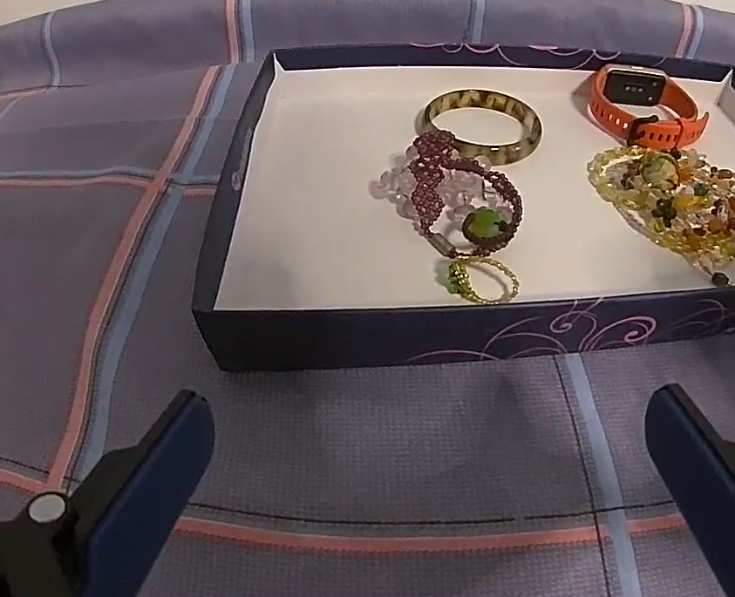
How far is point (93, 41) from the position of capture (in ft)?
1.125

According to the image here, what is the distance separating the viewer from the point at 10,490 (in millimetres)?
145

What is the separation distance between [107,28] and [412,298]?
0.329 metres

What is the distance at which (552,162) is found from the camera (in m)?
0.246

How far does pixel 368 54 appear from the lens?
10.98 inches

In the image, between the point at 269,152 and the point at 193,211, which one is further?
the point at 269,152

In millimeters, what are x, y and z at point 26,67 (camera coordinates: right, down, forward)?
(-293, -180, 352)

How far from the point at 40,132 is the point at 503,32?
0.320 metres

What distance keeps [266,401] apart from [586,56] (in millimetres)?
261

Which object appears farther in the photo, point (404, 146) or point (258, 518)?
point (404, 146)

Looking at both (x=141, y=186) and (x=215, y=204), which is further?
(x=141, y=186)

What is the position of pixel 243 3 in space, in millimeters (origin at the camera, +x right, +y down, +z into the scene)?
(-92, -203, 328)

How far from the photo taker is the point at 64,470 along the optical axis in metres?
0.152

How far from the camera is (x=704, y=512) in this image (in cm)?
7.9

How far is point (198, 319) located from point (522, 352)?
4.15 inches

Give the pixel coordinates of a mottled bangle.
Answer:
[484, 128]

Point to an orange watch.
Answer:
[648,106]

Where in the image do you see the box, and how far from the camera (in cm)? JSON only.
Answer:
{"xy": [513, 333], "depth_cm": 16.5}

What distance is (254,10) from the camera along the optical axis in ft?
1.088

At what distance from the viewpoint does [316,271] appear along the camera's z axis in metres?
0.205
